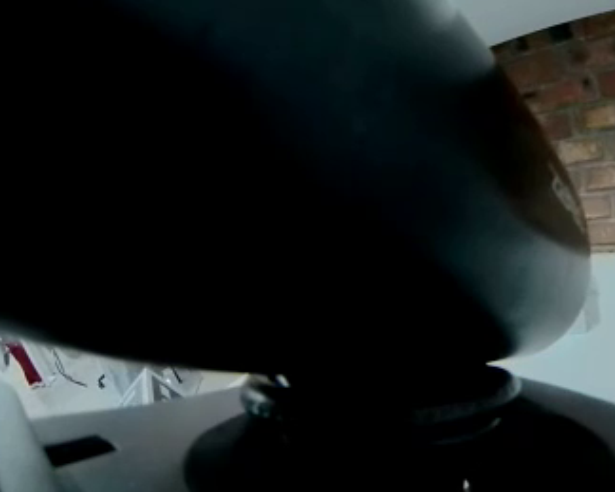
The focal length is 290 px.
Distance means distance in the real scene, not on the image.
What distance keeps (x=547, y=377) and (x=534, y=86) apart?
0.531 m

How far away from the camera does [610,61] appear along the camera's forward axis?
25.1 cm

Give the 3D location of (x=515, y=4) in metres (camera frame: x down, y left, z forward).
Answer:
(-0.312, -0.233, 0.225)

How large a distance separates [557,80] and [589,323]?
0.457 meters

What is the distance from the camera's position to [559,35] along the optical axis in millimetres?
306

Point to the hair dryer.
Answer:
[185, 109]

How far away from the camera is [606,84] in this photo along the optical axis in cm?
27.3

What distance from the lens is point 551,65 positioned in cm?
34.1

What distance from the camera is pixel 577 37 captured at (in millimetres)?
279

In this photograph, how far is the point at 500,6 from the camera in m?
0.234

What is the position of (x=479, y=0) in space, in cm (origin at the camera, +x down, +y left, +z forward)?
(-28.9, -17.4, 22.4)

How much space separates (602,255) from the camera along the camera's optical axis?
33.8 cm

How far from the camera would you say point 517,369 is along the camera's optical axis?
0.335 meters
